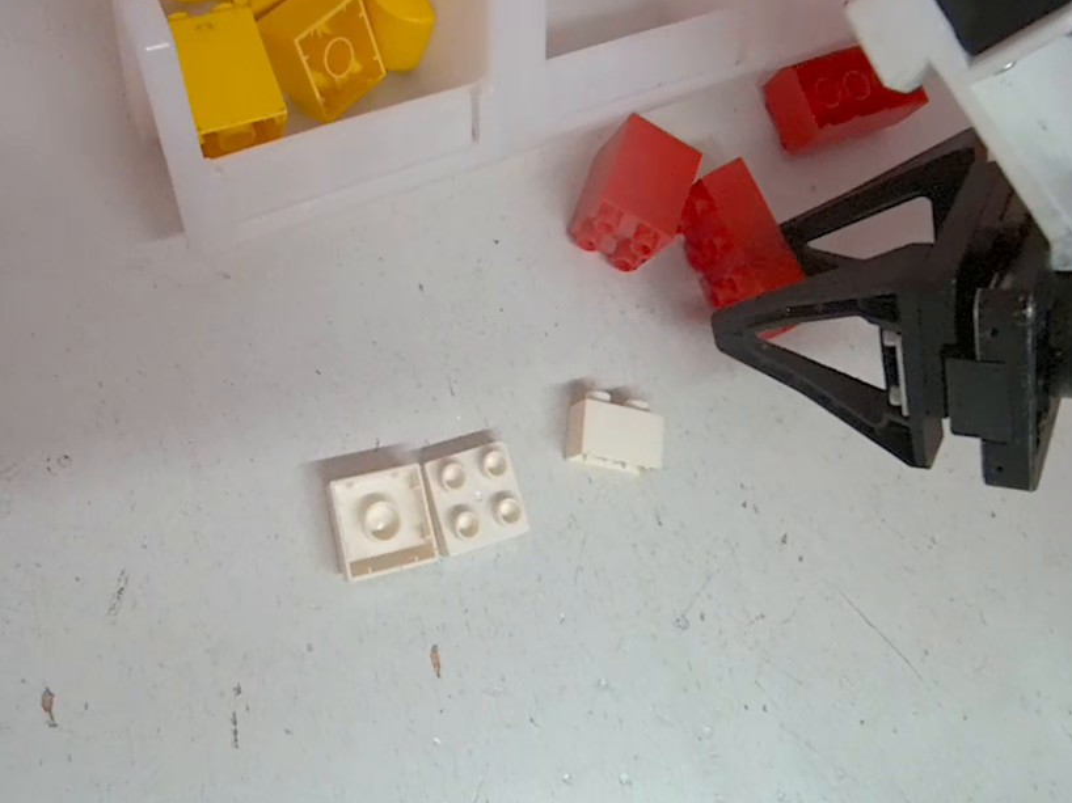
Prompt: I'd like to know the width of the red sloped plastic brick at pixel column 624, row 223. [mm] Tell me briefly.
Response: Something like 38 mm.

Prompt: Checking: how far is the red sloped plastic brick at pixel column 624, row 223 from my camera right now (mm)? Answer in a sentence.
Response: It's about 330 mm away.

